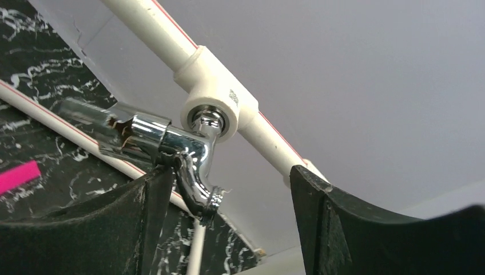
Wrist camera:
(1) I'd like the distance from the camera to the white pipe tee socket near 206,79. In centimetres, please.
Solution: roughly 16 cm
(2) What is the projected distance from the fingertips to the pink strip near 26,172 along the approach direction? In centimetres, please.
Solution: roughly 13 cm
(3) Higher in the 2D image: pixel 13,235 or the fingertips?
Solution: the fingertips
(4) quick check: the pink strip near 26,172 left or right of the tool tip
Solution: left
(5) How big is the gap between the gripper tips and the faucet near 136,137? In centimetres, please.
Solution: roughly 6 cm
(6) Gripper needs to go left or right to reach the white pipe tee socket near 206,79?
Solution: left
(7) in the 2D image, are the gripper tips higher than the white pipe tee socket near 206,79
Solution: no
